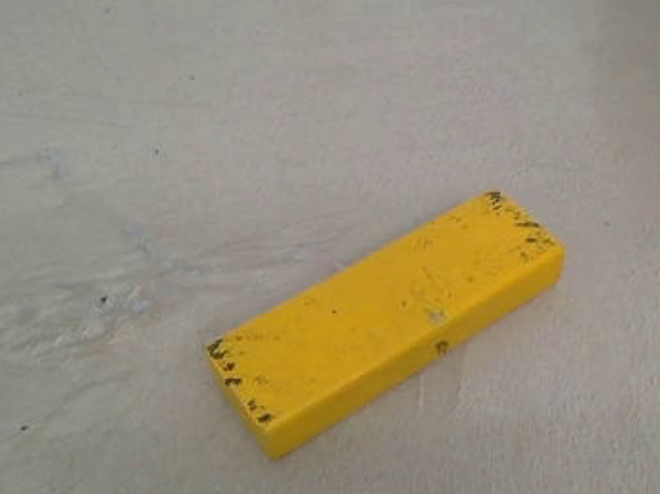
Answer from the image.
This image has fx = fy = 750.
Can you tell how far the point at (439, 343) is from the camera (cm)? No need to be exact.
18 cm
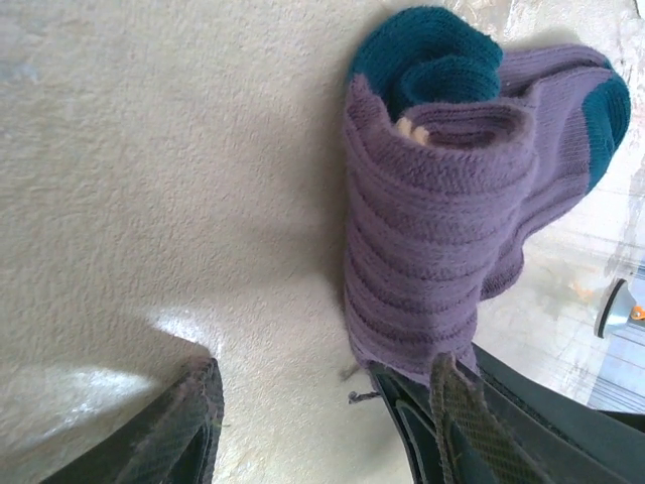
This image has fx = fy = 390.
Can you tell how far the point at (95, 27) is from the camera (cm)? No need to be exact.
6 cm
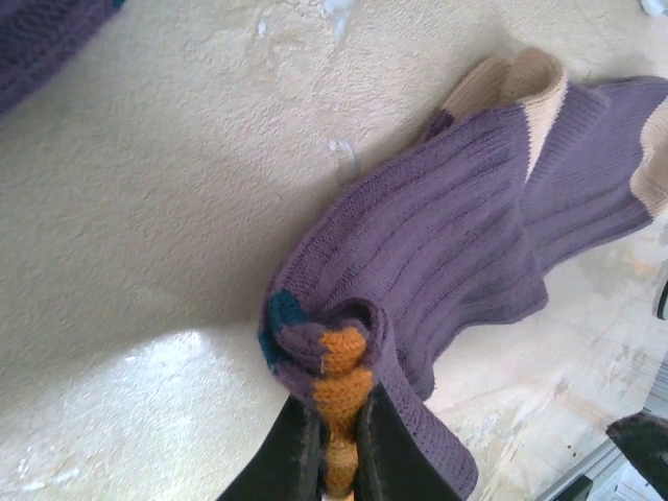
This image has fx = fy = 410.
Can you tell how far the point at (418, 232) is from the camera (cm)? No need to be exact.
13 cm
